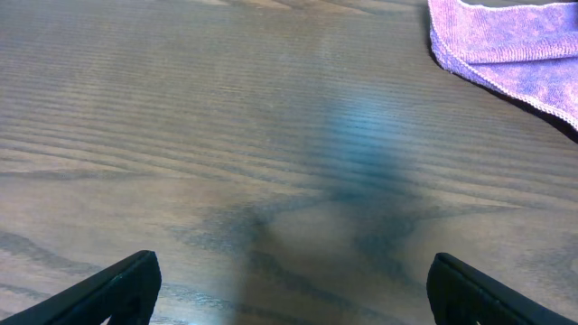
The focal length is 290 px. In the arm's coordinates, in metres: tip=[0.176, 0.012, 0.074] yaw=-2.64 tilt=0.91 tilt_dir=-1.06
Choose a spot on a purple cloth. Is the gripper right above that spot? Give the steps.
Purple cloth: at (507, 46)
Where the gripper would land: (289, 284)
Offset right in the image ≈ 0.177 m
Offset up in the image ≈ 0.181 m
Image right, in the arm's axes = (cos(yaw), sin(yaw)) = (cos(-2.64), sin(-2.64)) = (-0.877, -0.481)
Image up, in the arm's axes = (-sin(yaw), cos(yaw)) = (0.481, -0.877)
Move = offset right × image right + offset up × image up = 0.177 × (-0.877, -0.481) + 0.181 × (0.481, -0.877) = (-0.068, -0.244) m
New position = tip + move = (0.176, 0.012) + (-0.068, -0.244) = (0.108, -0.232) m
Length of the move = √((-0.068)² + (-0.244)²) = 0.253 m
Lined up (within 0.02 m)? 0.253 ≥ 0.02, so no
